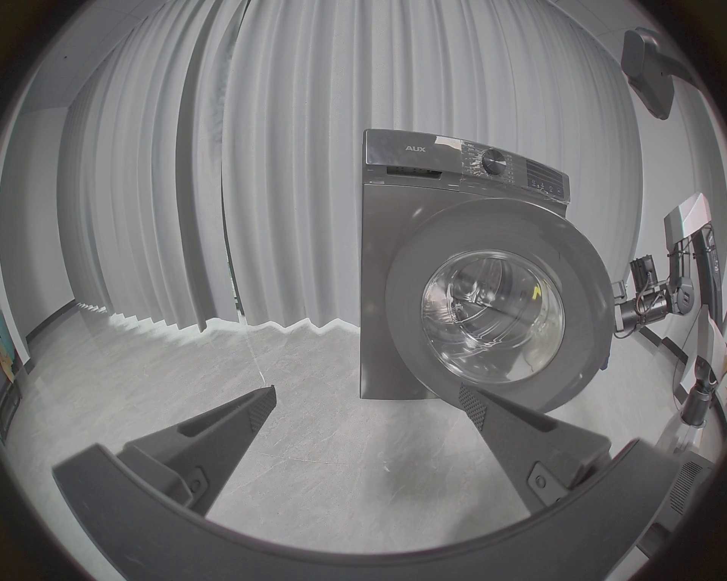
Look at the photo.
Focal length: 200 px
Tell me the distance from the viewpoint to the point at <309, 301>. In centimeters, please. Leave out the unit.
103.3
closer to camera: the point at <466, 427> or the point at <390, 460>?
point at <390, 460>
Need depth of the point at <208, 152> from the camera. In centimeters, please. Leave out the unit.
66.7
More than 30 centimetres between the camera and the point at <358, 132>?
yes
